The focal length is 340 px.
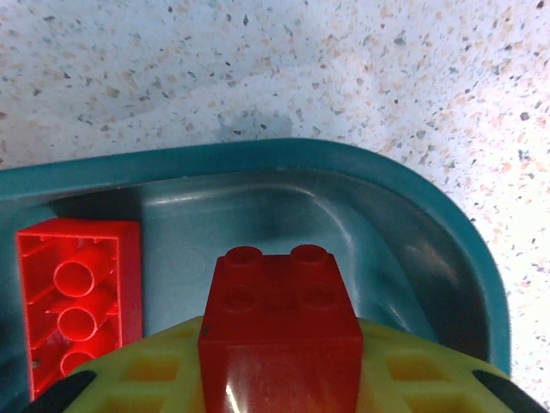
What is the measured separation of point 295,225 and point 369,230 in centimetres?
2.8

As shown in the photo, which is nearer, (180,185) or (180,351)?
(180,351)

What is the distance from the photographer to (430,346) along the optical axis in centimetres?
7.1

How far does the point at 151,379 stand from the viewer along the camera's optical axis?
70 millimetres

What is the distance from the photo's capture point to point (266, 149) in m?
0.061

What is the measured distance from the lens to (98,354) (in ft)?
0.372

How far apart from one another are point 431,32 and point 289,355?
0.124 meters

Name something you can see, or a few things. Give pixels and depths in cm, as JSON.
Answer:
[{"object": "brick", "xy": [279, 336], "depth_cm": 6.7}, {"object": "teal dish", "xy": [430, 207], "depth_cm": 6.7}]

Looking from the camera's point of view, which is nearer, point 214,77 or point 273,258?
point 273,258

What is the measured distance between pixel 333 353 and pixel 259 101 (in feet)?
0.301

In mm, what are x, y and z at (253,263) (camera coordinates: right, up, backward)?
(-6, -14, -88)

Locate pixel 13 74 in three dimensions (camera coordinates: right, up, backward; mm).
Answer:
(-93, 48, -117)

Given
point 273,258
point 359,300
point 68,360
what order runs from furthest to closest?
1. point 359,300
2. point 68,360
3. point 273,258

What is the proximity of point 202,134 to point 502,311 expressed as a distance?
0.349 feet

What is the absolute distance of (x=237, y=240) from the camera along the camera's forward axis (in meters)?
0.131

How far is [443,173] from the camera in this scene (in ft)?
0.442

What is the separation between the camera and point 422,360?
0.069 meters

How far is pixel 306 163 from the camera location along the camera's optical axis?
0.062 metres
